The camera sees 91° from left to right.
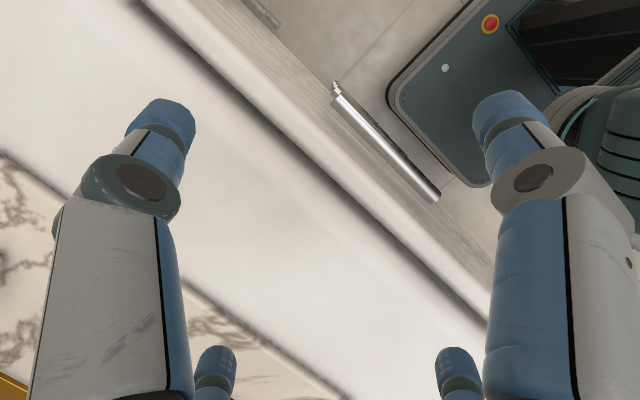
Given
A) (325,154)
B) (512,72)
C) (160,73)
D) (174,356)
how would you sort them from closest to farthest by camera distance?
(174,356) < (160,73) < (325,154) < (512,72)

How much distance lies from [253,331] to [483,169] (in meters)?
0.916

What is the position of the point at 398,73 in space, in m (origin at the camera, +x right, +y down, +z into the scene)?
(0.264, -0.425, 1.055)

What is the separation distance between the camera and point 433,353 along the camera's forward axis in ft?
1.296

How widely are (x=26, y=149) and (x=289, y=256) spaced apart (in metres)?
0.284

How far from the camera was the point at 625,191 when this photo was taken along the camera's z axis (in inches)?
10.19

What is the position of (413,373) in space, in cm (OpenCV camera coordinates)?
(12.2, 22.6, 40.9)

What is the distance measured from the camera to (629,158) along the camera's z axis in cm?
25.4

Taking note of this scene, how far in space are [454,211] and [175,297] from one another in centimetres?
142.2

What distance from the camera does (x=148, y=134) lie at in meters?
0.096

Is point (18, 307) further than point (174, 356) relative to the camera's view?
Yes

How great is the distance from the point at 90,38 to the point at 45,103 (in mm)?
80

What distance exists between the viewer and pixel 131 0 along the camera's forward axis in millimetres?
305

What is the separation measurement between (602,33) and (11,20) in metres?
0.916

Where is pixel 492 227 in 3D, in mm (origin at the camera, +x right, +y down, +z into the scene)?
(753, 120, 1370)

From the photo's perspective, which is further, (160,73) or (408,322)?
(408,322)

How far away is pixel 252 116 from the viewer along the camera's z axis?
328 millimetres

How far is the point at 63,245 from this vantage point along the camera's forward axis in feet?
0.199

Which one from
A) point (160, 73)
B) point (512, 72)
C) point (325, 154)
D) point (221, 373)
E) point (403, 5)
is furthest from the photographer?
point (403, 5)

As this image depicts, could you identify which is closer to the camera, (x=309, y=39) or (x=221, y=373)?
(x=221, y=373)

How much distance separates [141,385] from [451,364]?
16.0 cm

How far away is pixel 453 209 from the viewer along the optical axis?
1.344 meters

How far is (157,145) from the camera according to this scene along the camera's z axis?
9.4 cm
